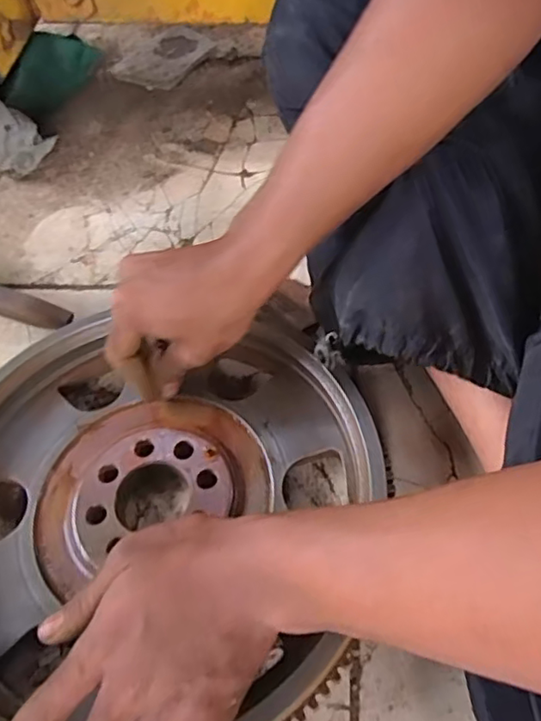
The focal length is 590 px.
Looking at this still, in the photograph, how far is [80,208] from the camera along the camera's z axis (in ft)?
2.090

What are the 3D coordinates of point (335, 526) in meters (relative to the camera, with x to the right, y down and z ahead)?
(0.030, 0.073, 0.270)

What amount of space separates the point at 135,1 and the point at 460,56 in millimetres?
469

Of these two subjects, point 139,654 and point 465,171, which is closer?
point 139,654

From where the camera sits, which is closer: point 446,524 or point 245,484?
point 446,524

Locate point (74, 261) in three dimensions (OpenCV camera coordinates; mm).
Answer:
(-193, -99, 596)

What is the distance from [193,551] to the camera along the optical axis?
319mm

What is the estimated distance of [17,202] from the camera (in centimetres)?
65.2

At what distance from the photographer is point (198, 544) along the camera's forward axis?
1.051ft

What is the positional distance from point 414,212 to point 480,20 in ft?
0.379

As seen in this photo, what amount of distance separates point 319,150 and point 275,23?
0.498 ft

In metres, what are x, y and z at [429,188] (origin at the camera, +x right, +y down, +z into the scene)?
(0.104, -0.112, 0.375)

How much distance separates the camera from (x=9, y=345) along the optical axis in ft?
1.763

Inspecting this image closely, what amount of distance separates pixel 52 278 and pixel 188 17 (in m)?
0.331

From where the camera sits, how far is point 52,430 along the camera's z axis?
18.11 inches

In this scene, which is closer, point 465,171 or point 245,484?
point 465,171

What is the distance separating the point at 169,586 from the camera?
31.2cm

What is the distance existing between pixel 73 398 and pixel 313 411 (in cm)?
20.1

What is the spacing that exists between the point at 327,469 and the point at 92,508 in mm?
166

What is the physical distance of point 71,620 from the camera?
1.089 ft

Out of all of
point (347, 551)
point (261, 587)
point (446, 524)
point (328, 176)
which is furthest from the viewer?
point (328, 176)

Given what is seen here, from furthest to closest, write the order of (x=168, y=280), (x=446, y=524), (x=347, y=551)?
(x=168, y=280), (x=347, y=551), (x=446, y=524)

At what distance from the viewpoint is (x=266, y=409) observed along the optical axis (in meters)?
0.452
